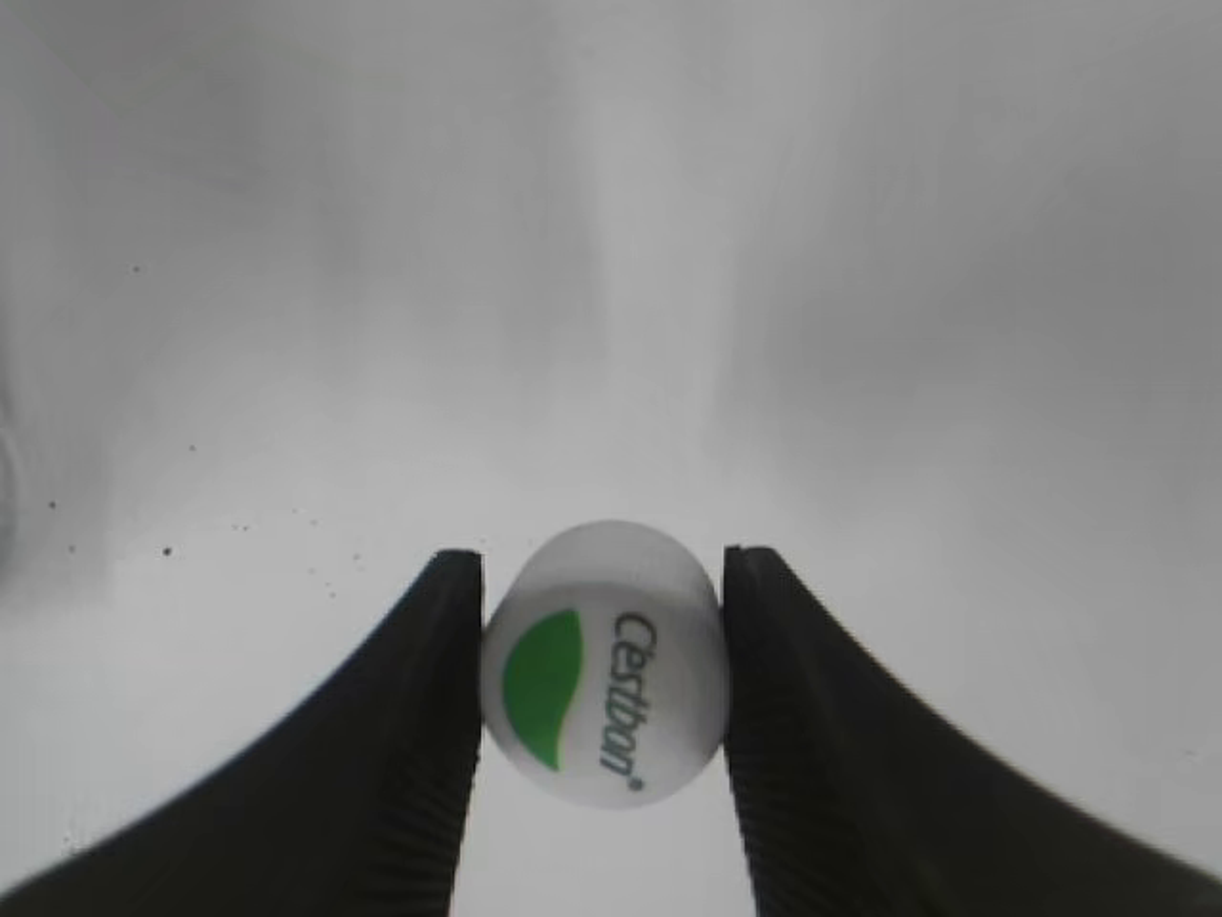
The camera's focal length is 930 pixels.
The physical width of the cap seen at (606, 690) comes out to 1.1 inches.
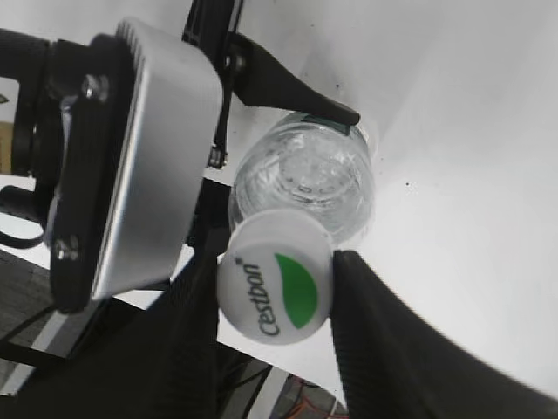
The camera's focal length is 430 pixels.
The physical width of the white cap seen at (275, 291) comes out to 1.2 inches.
